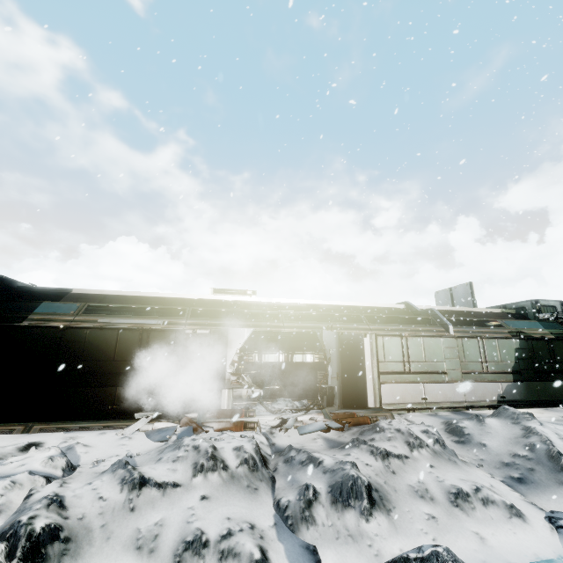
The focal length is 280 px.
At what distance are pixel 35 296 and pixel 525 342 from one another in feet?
67.5

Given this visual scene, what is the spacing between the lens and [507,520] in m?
5.07

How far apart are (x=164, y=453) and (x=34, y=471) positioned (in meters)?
2.10

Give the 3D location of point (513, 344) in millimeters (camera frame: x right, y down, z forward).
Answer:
(10003, 2714, 12148)

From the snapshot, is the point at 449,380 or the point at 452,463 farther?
the point at 449,380

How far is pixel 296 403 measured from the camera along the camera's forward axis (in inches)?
414

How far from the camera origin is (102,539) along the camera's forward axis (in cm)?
391

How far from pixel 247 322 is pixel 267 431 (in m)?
3.87

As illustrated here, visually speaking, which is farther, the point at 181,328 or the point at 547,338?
the point at 547,338

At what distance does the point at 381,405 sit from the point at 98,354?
32.4 feet

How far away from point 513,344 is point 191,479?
13648 mm

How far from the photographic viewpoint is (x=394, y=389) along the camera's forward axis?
10578 mm

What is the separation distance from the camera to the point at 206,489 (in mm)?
4938

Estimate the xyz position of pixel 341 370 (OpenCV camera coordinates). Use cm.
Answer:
(225, 333, 1049)

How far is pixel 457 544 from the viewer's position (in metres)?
4.57

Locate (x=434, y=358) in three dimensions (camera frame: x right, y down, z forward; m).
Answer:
(6.08, 3.07, 11.22)

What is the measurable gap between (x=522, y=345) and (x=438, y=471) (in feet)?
31.0

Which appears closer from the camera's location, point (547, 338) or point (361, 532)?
point (361, 532)

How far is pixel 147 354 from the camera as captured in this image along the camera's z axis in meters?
9.17

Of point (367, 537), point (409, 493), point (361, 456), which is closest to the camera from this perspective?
point (367, 537)

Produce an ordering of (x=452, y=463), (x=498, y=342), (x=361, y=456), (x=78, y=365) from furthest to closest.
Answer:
(x=498, y=342)
(x=78, y=365)
(x=452, y=463)
(x=361, y=456)

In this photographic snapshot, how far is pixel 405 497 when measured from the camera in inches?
210

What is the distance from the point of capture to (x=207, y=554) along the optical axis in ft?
12.5
